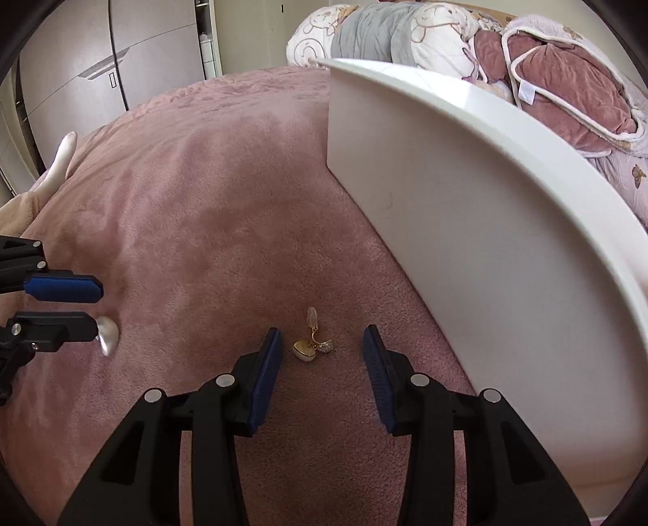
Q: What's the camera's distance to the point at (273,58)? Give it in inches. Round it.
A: 78
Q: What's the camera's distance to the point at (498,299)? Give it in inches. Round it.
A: 3
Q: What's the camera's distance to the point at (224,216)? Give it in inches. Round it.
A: 6
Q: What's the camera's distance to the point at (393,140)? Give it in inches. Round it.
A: 4
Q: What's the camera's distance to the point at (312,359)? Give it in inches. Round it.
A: 5
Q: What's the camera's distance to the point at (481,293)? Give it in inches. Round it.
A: 3
